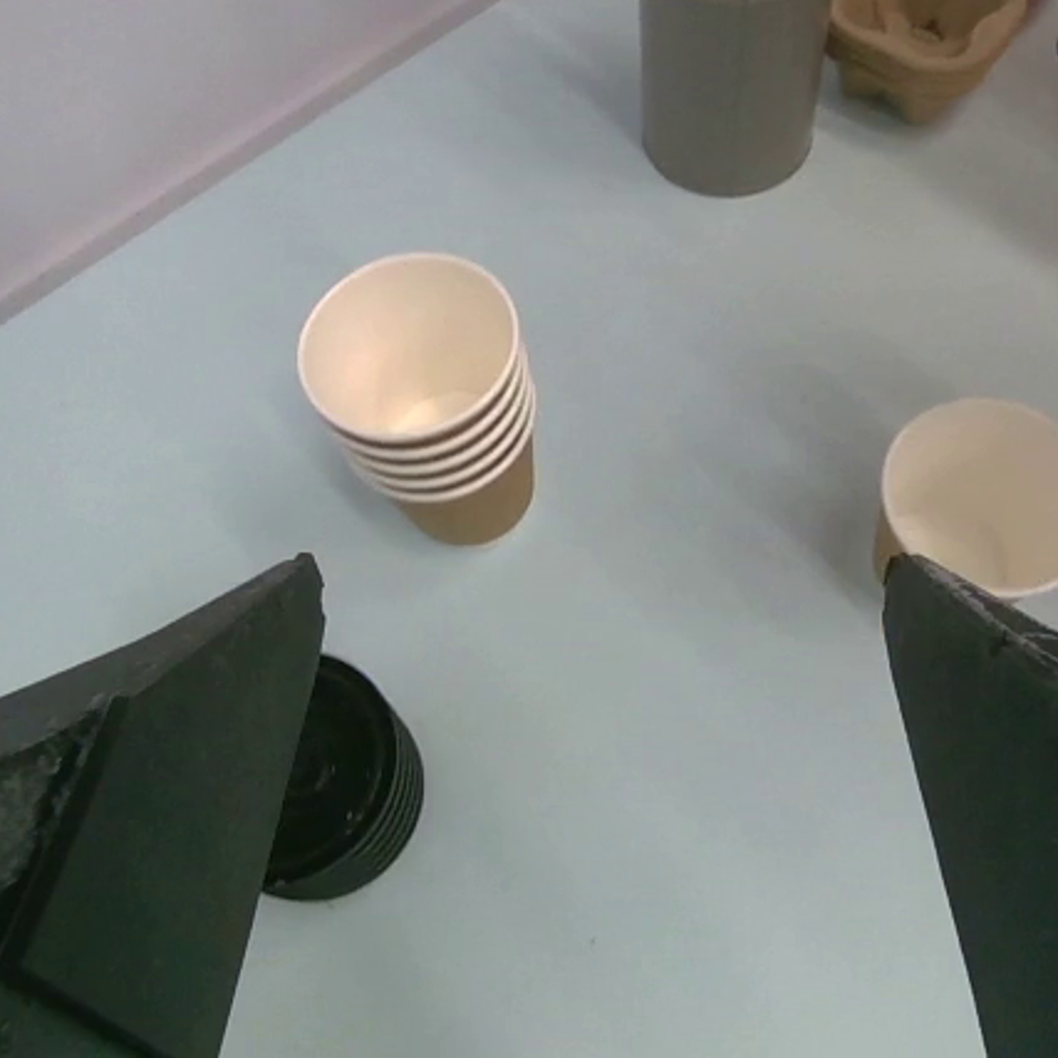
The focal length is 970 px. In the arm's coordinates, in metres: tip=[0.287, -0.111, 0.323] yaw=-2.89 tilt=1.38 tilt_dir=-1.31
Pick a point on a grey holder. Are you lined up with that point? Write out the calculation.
Grey holder: at (732, 35)
Where the gripper would land, going straight down: (658, 850)
Gap right in the picture ~ 0.052 m
Gap up in the picture ~ 0.362 m
Picture right, in the arm's axes = (cos(yaw), sin(yaw)) = (cos(-2.89), sin(-2.89)) = (-0.969, -0.249)
Picture up, in the arm's axes = (-sin(yaw), cos(yaw)) = (0.249, -0.969)
Move = gap right * picture right + gap up * picture up = 0.052 * (-0.969, -0.249) + 0.362 * (0.249, -0.969) = (0.040, -0.364) m
Target = tip + move = (0.287, -0.111) + (0.040, -0.364) = (0.327, -0.475) m
Distance to move = sqrt(0.040**2 + (-0.364)**2) = 0.366 m
Lined up (within 0.02 m)? 0.366 >= 0.02, so no
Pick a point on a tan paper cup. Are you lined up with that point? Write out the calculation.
Tan paper cup: at (989, 486)
Where the gripper would land, going straight down: (658, 850)
Gap right in the picture ~ 0.159 m
Gap up in the picture ~ 0.150 m
Picture right, in the arm's axes = (cos(yaw), sin(yaw)) = (cos(-2.89), sin(-2.89)) = (-0.969, -0.249)
Picture up, in the arm's axes = (-sin(yaw), cos(yaw)) = (0.249, -0.969)
Move = gap right * picture right + gap up * picture up = 0.159 * (-0.969, -0.249) + 0.150 * (0.249, -0.969) = (-0.117, -0.185) m
Target = tip + move = (0.287, -0.111) + (-0.117, -0.185) = (0.170, -0.296) m
Distance to move = sqrt((-0.117)**2 + (-0.185)**2) = 0.219 m
Lined up (within 0.02 m)? 0.219 >= 0.02, so no
